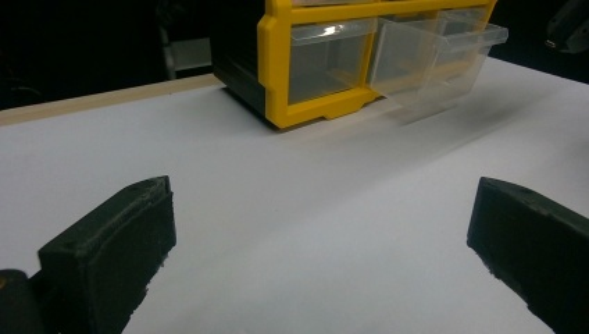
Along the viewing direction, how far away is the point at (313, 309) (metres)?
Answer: 0.179 metres
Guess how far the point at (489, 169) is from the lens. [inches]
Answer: 11.7 inches
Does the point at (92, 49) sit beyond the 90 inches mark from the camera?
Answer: No
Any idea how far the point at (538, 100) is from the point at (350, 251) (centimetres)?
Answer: 41.4 centimetres
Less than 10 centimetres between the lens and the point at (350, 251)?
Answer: No
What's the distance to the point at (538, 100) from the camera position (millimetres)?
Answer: 434 millimetres
